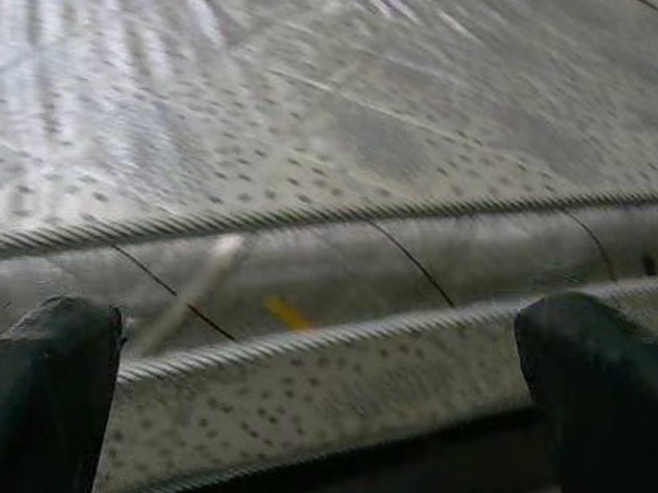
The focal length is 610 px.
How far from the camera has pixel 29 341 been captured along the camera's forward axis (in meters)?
0.07

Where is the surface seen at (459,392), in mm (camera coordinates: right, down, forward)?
(95, 107, 456)

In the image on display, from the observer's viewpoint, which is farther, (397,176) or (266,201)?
(397,176)

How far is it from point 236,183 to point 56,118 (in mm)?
119

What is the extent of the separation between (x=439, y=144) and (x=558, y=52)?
0.954ft

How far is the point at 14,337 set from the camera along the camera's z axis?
0.07 meters

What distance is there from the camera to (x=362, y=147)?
0.41m

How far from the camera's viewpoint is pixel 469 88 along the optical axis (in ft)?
1.74

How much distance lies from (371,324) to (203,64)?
0.24m

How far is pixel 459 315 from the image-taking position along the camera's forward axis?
38.9 centimetres

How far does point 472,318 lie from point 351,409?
0.10 meters

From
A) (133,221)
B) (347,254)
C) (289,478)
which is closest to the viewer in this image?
(133,221)

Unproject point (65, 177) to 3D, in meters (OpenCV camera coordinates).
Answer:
(-0.141, -0.037, 0.322)

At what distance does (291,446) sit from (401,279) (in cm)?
14.7

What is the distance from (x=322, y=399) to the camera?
0.39 m

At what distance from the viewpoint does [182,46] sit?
477 mm

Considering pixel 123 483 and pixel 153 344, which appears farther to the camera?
pixel 123 483

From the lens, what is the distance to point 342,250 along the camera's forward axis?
34.4 cm

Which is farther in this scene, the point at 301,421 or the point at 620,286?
the point at 620,286

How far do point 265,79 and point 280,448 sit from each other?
0.875 feet

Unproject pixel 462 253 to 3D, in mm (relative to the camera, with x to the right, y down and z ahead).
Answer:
(79, 4, 377)

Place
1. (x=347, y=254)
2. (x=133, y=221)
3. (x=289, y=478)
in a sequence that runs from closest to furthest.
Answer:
(x=133, y=221) → (x=347, y=254) → (x=289, y=478)

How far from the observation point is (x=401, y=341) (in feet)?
1.25
